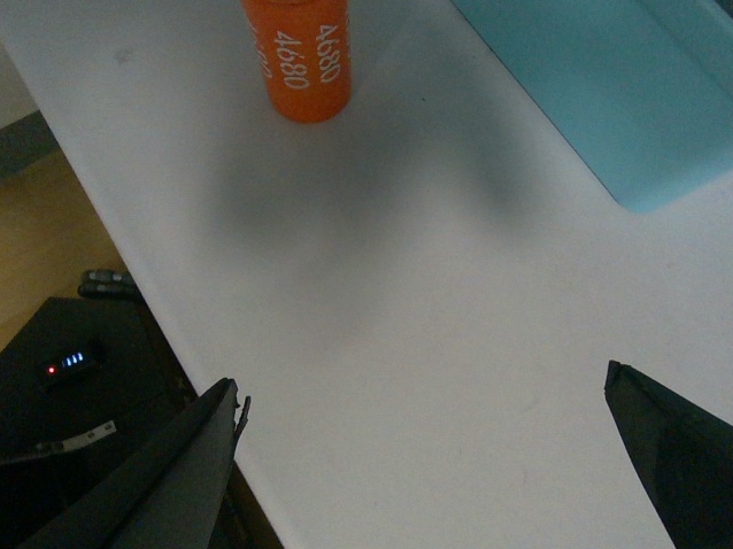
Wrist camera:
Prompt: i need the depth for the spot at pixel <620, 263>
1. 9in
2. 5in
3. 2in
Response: 1

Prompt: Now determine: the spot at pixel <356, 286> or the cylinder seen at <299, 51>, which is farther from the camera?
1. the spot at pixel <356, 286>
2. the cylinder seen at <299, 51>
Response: 1

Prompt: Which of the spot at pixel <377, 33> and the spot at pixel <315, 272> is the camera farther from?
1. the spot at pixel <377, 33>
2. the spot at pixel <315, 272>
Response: 1

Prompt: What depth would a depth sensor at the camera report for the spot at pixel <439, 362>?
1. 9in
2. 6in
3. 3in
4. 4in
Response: 1

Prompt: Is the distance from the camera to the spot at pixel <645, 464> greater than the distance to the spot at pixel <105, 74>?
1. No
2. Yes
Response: 1

